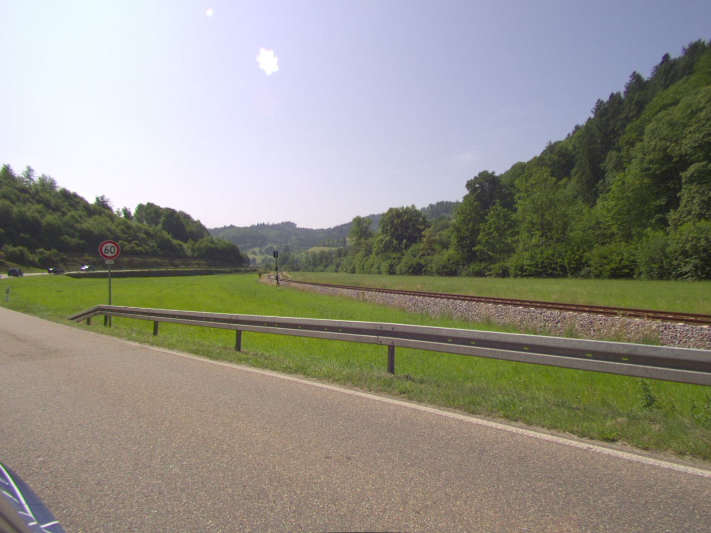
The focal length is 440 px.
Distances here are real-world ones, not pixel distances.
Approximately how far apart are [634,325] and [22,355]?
14.1 m

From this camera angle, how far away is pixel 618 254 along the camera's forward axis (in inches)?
2043

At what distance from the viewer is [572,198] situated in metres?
63.8

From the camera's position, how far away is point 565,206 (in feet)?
208

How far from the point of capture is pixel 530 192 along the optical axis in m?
62.6

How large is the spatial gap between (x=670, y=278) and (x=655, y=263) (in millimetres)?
2444

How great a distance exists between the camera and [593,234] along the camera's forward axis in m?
66.1

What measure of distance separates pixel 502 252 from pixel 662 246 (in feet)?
92.4

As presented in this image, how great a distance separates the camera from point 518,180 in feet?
217

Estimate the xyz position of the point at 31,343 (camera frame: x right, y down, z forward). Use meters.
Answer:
(-7.67, 1.77, 10.69)

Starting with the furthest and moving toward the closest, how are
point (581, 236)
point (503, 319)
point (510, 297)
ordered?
point (581, 236) → point (510, 297) → point (503, 319)

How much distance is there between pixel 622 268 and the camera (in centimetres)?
5099

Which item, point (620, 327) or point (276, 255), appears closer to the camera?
point (620, 327)

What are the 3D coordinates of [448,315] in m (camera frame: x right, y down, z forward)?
(4.24, 2.17, 20.13)

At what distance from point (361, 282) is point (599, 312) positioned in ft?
122

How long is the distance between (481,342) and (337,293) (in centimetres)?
2628

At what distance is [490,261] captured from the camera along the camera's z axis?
75494 millimetres

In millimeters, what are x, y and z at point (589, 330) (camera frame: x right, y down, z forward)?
(7344, 1939, 13734)

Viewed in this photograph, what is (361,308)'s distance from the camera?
26.0 meters

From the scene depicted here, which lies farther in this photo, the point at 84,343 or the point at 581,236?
the point at 581,236

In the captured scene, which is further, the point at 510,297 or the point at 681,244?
the point at 681,244

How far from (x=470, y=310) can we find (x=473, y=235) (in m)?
59.4

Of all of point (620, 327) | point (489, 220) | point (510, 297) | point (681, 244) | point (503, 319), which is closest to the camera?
point (620, 327)
